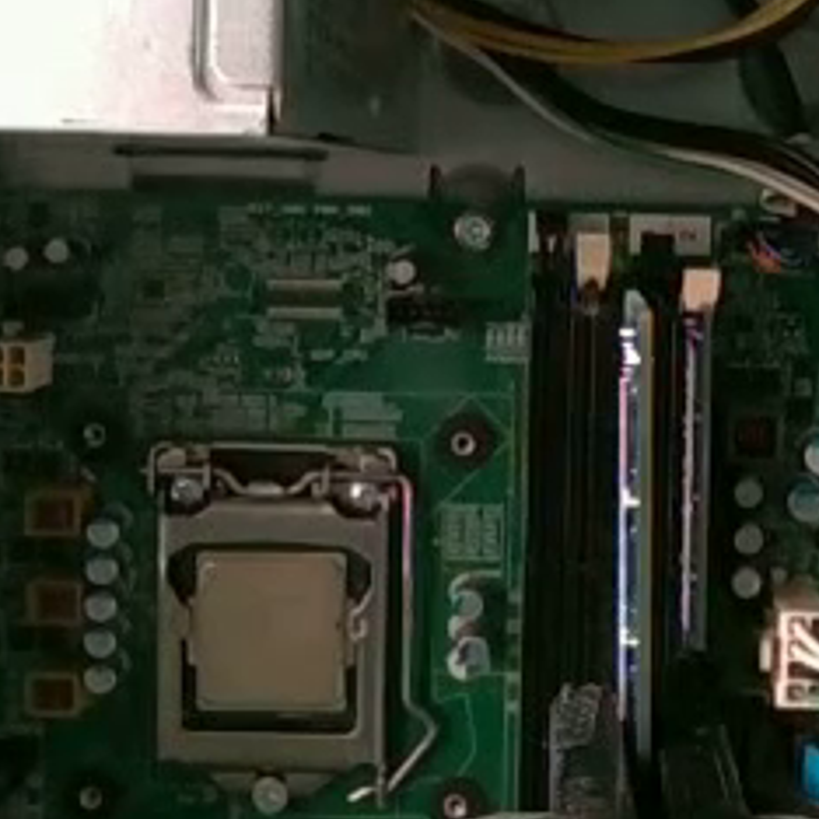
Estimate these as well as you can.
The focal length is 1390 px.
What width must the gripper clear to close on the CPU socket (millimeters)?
about 46 millimeters
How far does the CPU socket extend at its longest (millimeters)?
about 66 millimeters
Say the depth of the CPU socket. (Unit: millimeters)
about 278 millimeters
